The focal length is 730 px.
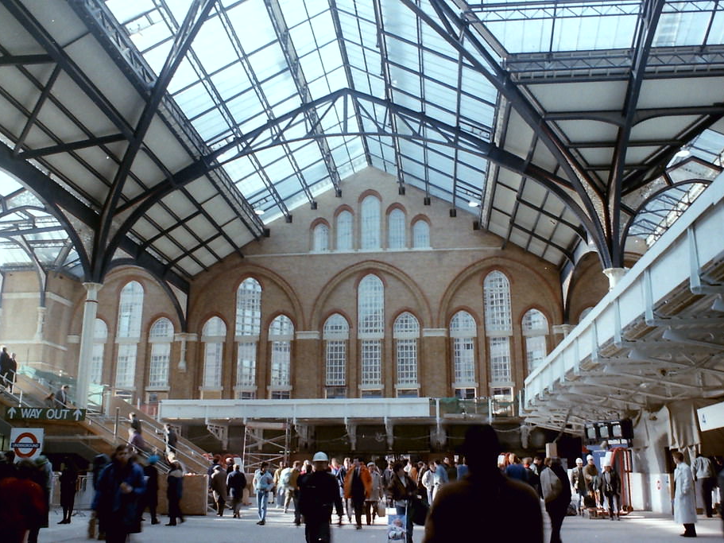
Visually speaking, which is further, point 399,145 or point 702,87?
point 399,145

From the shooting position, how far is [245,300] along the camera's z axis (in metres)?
35.4

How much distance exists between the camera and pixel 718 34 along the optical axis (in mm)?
15942

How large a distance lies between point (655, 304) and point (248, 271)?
27.4 metres

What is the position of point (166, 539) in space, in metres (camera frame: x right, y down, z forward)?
(-3.22, 4.40, 11.96)

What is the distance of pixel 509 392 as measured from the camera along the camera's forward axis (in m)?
33.1

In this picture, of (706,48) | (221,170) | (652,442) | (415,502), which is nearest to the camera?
(415,502)

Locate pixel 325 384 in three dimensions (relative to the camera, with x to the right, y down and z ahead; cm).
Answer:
(-170, 524, 3389)

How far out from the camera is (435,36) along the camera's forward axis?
2038 cm

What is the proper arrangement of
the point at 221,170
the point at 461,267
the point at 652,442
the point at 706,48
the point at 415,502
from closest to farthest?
the point at 415,502, the point at 706,48, the point at 652,442, the point at 221,170, the point at 461,267

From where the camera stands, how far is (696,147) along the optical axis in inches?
808

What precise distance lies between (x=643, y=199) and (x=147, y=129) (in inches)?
584

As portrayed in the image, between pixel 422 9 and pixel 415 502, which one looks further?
pixel 422 9

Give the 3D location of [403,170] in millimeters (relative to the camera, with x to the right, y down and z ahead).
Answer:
(1934, -4730, 34212)

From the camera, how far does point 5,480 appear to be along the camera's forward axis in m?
6.50

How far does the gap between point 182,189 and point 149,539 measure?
17.5m

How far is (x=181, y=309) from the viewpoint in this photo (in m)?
34.8

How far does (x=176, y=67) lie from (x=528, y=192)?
13705mm

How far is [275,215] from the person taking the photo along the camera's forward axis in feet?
119

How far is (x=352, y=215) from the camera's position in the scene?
3562cm

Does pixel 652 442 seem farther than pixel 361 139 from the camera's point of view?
No

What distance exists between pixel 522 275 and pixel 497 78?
16455mm

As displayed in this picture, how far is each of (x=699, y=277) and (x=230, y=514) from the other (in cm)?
1507
